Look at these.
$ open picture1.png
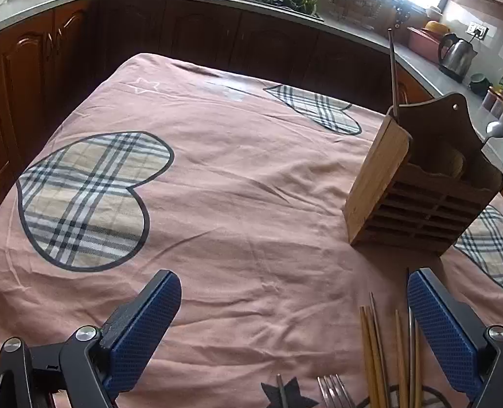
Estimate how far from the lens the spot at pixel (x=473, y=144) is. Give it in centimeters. About 28.0 centimeters.
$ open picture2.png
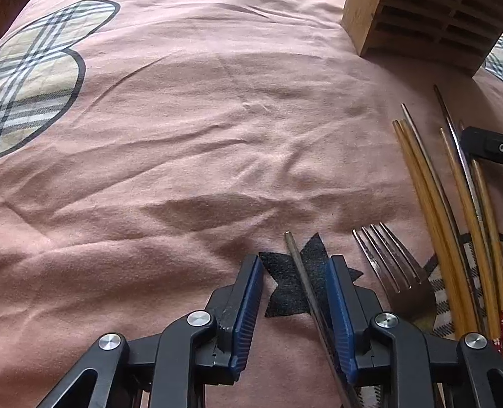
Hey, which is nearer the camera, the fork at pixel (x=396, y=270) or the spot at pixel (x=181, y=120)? The fork at pixel (x=396, y=270).
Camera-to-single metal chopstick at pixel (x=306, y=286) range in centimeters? About 12.3 centimeters.
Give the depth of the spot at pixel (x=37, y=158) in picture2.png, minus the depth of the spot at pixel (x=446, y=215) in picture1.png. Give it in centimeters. -14.1 centimeters.
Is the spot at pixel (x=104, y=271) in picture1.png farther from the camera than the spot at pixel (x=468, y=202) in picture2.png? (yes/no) Yes.
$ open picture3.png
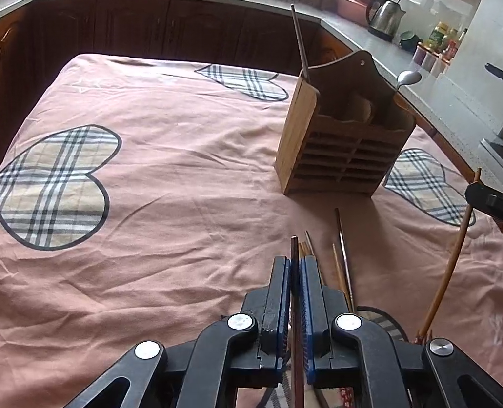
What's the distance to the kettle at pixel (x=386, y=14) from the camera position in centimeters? About 122.5 centimeters.
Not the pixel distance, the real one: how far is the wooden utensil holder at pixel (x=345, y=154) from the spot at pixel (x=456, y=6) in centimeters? About 137.7 centimeters.
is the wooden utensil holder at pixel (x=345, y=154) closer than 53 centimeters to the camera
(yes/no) Yes.
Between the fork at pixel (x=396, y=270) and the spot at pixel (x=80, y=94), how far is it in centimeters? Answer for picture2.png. About 21.2 centimeters.
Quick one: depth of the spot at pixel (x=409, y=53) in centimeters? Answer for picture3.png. About 120.6 centimeters.
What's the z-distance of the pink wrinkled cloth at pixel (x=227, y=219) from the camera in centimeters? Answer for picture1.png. About 30.2 centimeters.
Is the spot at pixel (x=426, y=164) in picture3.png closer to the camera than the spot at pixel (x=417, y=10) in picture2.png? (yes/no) No.
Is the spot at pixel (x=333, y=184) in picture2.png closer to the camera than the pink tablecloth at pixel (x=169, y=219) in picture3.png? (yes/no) Yes.
